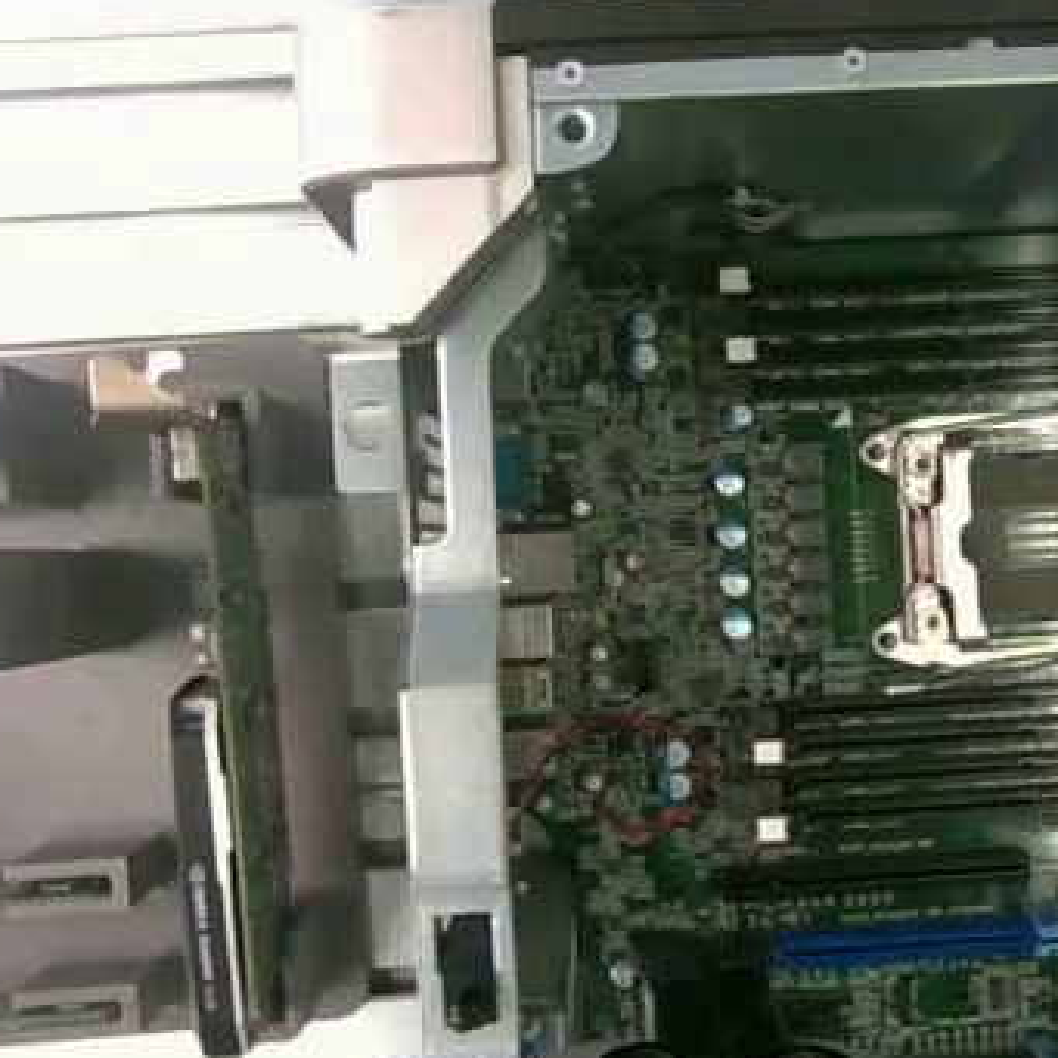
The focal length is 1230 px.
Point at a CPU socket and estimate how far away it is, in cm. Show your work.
Location: (1034, 510)
Endpoints: (1028, 414), (1044, 661)
Apparent span = sqrt((1044 - 1028)^2 + (661 - 414)^2) = 248 px
Physical span ≈ 7.4 cm
Distance = focal length * physical span / apparent span = 1230 * 7.4 / 248 = 36.7 cm
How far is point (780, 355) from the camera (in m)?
0.358
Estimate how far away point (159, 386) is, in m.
0.255
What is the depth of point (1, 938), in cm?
36.2
